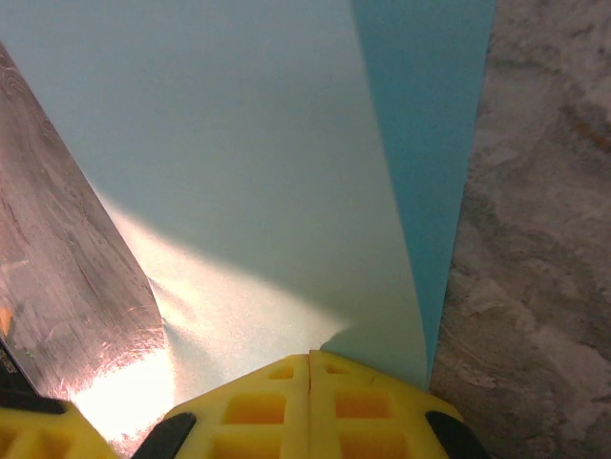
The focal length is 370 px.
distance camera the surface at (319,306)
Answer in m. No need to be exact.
about 0.09 meters
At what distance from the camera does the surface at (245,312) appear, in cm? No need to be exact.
about 11 centimeters
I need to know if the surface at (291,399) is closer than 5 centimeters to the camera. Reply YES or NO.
NO
